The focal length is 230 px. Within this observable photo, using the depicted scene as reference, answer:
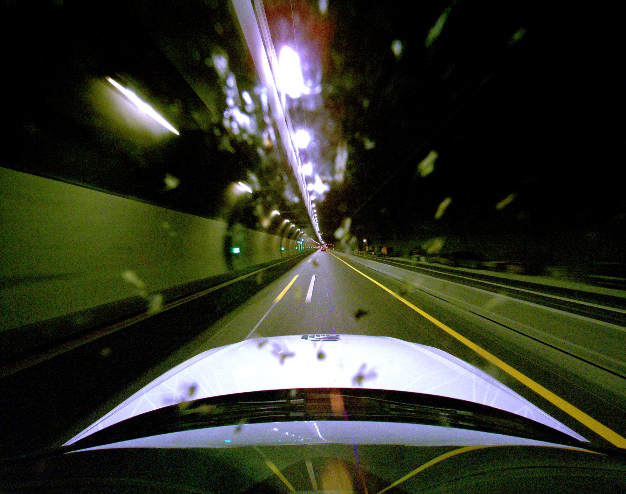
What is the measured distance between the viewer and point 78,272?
5.78 meters

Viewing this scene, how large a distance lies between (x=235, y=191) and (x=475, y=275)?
13.3 m

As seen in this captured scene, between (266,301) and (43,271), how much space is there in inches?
191

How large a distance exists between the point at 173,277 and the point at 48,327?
4.97 m

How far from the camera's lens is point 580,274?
9.18 metres

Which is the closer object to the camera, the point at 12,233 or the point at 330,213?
the point at 12,233

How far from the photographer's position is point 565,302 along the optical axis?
606 cm

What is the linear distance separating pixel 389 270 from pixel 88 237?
1130 centimetres

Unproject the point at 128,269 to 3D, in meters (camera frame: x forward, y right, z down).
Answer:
(7.28, -5.87, 0.74)

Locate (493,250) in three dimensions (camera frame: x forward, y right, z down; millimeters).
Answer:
(14729, 11047, 299)

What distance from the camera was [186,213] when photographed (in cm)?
1009

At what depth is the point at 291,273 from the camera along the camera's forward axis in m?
13.7

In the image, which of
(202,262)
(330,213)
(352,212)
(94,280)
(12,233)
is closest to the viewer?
(12,233)

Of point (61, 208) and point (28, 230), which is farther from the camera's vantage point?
point (61, 208)

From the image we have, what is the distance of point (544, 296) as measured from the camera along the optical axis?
6.83m

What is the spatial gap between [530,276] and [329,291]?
9.42 metres

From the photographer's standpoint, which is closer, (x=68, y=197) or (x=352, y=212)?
(x=68, y=197)

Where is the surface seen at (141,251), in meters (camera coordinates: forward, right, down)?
(7.89, -5.91, 0.21)

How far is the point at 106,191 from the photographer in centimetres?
633

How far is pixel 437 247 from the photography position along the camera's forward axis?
862 inches

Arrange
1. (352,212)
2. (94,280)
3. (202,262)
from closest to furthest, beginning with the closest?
(94,280), (202,262), (352,212)

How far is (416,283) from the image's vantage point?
847 centimetres

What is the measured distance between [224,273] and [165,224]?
526cm
